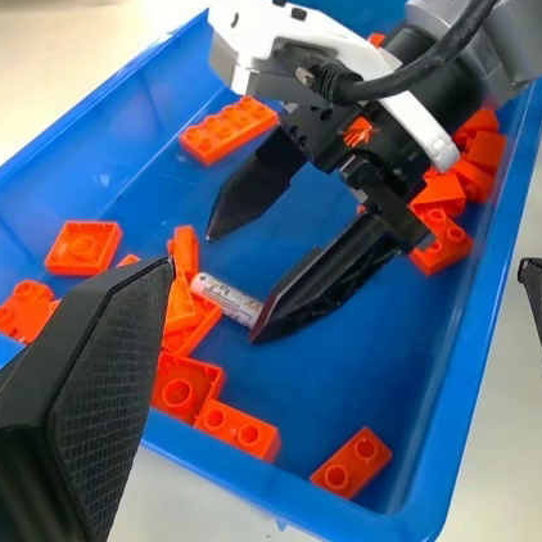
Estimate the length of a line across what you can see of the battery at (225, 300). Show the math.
True size ~ 3.7 cm
Edges: (190, 282), (260, 318)
Apparent size = sqrt((260 - 190)**2 + (318 - 282)**2) = 79 px
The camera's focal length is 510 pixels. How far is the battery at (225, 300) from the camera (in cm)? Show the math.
Depth = focal length * true size / apparent size = 510 * 3.7 / 79 = 23.9 cm
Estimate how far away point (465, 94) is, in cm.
20.3
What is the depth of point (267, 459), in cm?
18.0
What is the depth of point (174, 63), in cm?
30.4
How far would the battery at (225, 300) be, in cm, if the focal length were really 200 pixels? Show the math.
Depth = focal length * true size / apparent size = 200 * 3.7 / 79 = 9.4 cm
